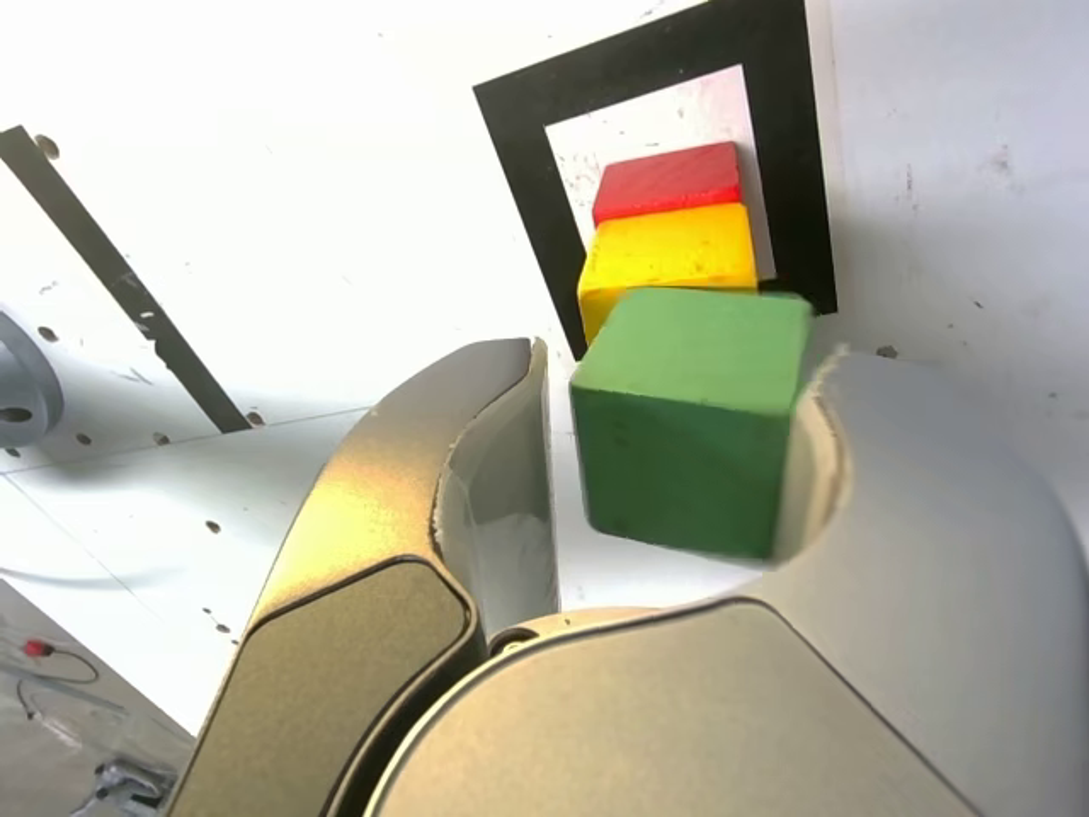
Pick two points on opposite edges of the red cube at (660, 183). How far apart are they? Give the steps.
Physical size ≈ 4.0 cm
Opposite edges: (596, 195), (738, 170)
Size in pixels = sqrt((738 - 596)^2 + (195 - 170)^2) = 144 px
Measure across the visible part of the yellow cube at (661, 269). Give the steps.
Physical size ≈ 4.1 cm
Opposite edges: (579, 286), (752, 251)
Size in pixels = sqrt((752 - 579)^2 + (286 - 251)^2) = 177 px
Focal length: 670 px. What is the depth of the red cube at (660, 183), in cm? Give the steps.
Distance = focal length * physical size / size in pixels = 670 * 4.0 / 144 = 18.6 cm
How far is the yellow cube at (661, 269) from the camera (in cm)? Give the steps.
Distance = focal length * physical size / size in pixels = 670 * 4.1 / 177 = 15.5 cm
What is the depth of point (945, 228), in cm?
20.7
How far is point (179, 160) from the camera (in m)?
0.243
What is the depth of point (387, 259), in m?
0.252
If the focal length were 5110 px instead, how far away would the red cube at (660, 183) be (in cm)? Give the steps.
Distance = focal length * physical size / size in pixels = 5110 * 4.0 / 144 = 141.9 cm
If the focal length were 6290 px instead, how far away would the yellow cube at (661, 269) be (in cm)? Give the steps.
Distance = focal length * physical size / size in pixels = 6290 * 4.1 / 177 = 145.7 cm
